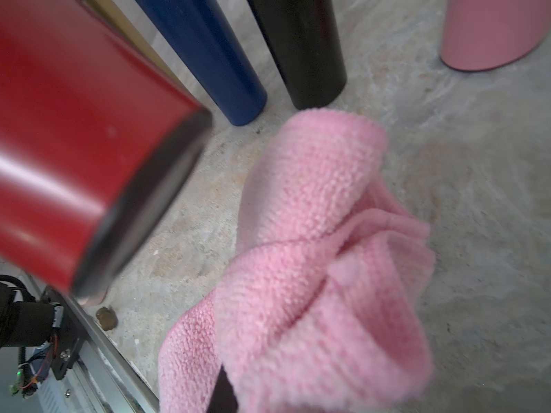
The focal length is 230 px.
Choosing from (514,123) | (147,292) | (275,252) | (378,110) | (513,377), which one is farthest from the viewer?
(147,292)

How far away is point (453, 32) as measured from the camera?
220mm

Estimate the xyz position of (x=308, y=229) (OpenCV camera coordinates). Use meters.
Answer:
(0.008, 0.006, 0.063)

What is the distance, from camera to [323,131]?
0.07 meters

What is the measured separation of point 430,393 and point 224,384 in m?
0.16

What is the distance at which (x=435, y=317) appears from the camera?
0.565 feet

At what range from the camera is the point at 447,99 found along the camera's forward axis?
0.759 ft

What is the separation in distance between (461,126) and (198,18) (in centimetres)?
25.8

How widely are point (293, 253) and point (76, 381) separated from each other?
423mm

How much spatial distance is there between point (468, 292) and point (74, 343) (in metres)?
0.47

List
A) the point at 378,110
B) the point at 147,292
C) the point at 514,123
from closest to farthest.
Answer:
1. the point at 514,123
2. the point at 378,110
3. the point at 147,292

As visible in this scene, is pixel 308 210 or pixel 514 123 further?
pixel 514 123

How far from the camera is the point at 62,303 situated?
0.35 meters

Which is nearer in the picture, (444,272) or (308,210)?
(308,210)

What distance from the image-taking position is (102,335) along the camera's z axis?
11.75 inches

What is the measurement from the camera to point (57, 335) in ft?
1.05

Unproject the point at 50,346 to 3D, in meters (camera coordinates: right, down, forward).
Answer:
(-0.359, 0.209, 0.312)

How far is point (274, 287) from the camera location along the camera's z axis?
59 millimetres

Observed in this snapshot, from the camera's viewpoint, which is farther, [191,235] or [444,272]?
[191,235]

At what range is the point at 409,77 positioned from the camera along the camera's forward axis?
10.11 inches

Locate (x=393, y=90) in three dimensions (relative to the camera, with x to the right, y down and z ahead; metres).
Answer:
(0.116, -0.107, 0.258)

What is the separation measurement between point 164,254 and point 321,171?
1.002 feet

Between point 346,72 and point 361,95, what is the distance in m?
0.04
